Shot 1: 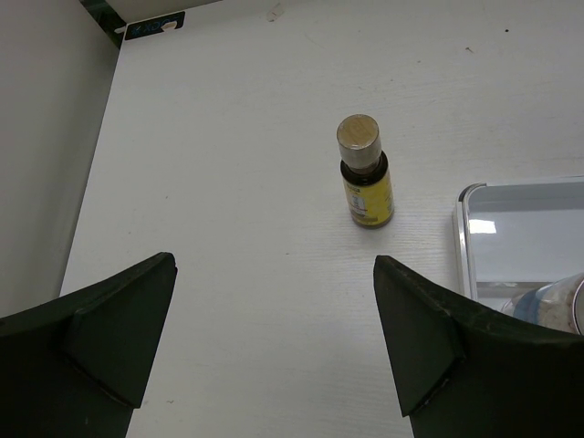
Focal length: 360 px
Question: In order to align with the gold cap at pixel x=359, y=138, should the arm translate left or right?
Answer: Right.

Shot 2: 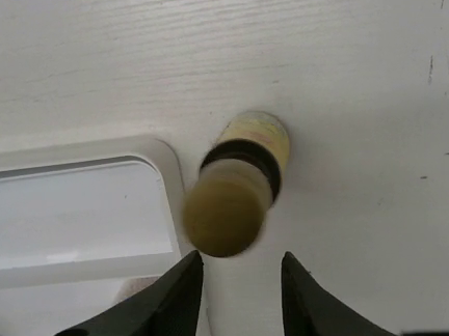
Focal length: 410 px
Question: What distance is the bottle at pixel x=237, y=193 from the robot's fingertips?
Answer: 0.028m.

